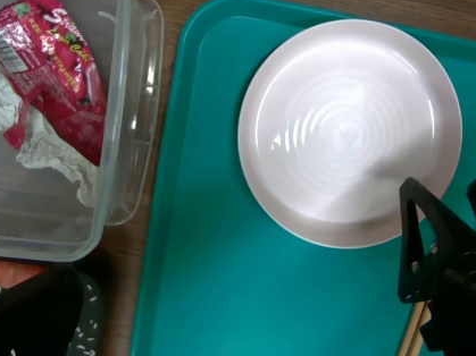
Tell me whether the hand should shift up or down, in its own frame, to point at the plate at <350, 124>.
You'd move down.

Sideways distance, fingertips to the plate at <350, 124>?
About 3 inches to the right.

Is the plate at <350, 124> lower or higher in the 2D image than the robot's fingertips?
In the 2D image, the plate at <350, 124> appears higher than the robot's fingertips.

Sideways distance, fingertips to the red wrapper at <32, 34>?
About 7 inches to the left.

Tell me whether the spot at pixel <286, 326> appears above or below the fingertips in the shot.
In the shot, the spot at pixel <286, 326> is below the fingertips.

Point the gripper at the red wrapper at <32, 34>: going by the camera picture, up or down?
In the picture, up.

